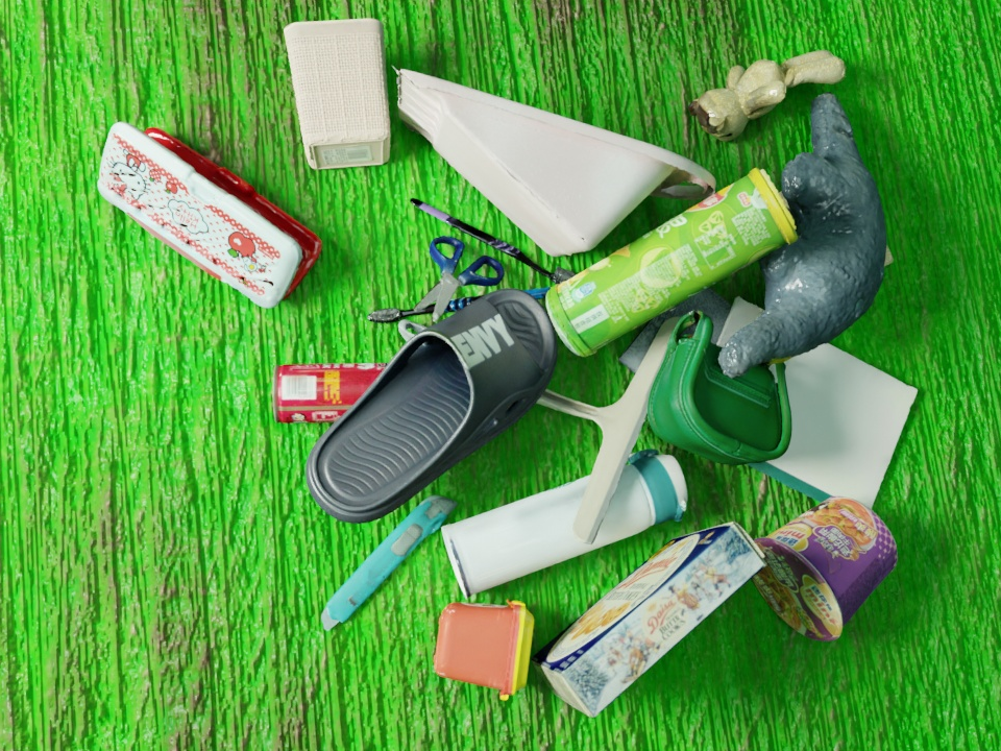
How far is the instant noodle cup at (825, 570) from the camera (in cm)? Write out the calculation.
Opposite edges: (863, 505), (777, 614)
True size parallel to the image plane ≈ 12.8 cm
Apparent size = √((863 - 777)² + (614 - 505)²) = 139 px
Focal length ≈ 960 px
Distance from the camera = focal length × true size / apparent size = 960 × 12.8 / 139 = 88.4 cm
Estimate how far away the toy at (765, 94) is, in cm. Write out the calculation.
Opposite edges: (700, 126), (834, 55)
True size parallel to the image plane ≈ 15.3 cm
Apparent size = √((834 - 700)² + (126 - 55)²) = 152 px
Distance from the camera = focal length × true size / apparent size = 960 × 15.3 / 152 = 96.6 cm
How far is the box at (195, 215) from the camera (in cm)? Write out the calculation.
Opposite edges: (105, 142), (301, 280)
True size parallel to the image plane ≈ 21.4 cm
Apparent size = √((301 - 105)² + (280 - 142)²) = 240 px
Distance from the camera = focal length × true size / apparent size = 960 × 21.4 / 240 = 85.6 cm
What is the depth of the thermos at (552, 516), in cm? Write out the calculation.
Opposite edges: (450, 563), (683, 476)
True size parallel to the image plane ≈ 22.6 cm
Apparent size = √((683 - 450)² + (563 - 476)²) = 249 px
Distance from the camera = focal length × true size / apparent size = 960 × 22.6 / 249 = 87.1 cm
